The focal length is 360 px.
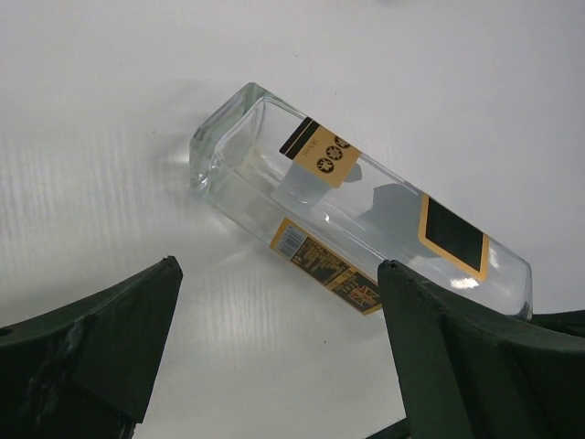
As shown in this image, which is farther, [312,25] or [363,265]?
[312,25]

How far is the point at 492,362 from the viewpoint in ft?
0.22

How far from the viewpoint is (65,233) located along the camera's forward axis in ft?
0.67

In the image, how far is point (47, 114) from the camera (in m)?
0.20

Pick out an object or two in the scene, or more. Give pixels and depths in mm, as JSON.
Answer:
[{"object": "wine bottle", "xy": [356, 229], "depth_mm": 172}]

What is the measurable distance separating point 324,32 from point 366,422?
1.101ft

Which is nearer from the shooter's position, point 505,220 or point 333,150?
point 333,150

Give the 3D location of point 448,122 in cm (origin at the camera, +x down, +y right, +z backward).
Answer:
(-10.8, 16.2, -37.6)

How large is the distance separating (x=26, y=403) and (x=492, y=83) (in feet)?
1.62

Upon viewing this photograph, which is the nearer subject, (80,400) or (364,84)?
(80,400)

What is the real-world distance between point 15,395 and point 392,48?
1.203 feet

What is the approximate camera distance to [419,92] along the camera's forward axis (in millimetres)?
355

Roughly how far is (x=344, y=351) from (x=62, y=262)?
0.22 metres

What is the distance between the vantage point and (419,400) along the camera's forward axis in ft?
0.35

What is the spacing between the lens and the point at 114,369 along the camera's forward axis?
0.318ft

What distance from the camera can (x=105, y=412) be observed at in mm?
92

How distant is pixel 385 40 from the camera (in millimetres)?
333

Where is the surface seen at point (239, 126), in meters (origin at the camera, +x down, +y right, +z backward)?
(-0.048, -0.027, -0.175)
